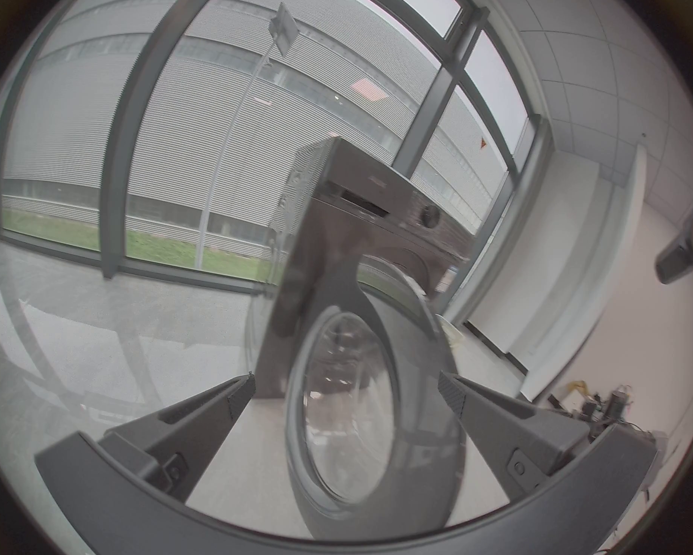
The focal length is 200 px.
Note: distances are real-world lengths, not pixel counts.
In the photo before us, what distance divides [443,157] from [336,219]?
1.42 m

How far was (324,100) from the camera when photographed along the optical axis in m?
0.80

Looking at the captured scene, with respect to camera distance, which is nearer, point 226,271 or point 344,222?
point 344,222

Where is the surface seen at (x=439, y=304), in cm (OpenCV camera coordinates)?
(115.6, 33.4, 228.7)

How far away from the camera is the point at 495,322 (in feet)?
7.23

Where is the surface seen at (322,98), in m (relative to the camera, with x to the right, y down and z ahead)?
(-0.121, -0.938, 0.789)

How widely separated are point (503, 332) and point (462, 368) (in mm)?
1248

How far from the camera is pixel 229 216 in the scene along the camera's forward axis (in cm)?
93.3

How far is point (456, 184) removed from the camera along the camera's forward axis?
4.828ft

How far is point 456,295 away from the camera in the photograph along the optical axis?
2.23 meters

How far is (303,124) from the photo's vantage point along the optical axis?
83.5 cm

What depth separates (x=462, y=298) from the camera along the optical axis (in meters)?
2.17

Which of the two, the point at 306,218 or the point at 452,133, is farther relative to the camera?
the point at 452,133

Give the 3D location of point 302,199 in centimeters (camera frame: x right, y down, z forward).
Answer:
(-8.7, -15.6, 37.0)

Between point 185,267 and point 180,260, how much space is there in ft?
0.17

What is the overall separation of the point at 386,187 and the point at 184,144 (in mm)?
1000

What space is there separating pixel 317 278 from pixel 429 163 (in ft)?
4.40

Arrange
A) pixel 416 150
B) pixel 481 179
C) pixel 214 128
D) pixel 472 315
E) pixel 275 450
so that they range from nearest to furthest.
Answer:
1. pixel 275 450
2. pixel 214 128
3. pixel 416 150
4. pixel 481 179
5. pixel 472 315

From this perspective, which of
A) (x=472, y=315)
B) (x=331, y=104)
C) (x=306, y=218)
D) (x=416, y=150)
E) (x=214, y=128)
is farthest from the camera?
(x=472, y=315)

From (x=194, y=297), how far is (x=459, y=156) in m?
2.13

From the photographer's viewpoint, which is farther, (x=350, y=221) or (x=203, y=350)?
(x=203, y=350)

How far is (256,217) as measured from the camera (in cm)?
100.2

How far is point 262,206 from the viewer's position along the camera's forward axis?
98.7cm
